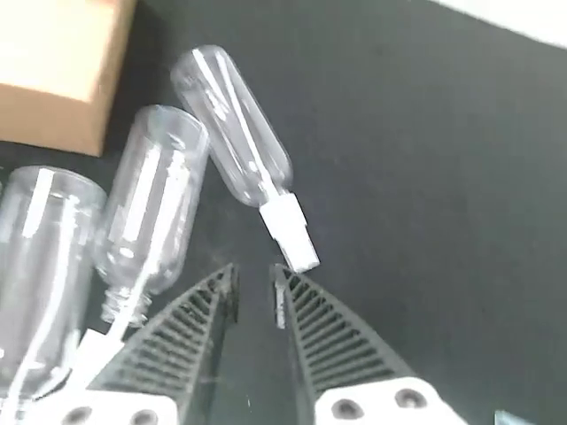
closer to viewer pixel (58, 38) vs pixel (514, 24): Pixel (58, 38)
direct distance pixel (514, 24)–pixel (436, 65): 5.5 inches
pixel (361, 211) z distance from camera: 10.6 inches
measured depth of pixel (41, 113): 7.9 inches
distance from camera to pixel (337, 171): 10.9 inches
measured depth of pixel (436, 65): 13.9 inches
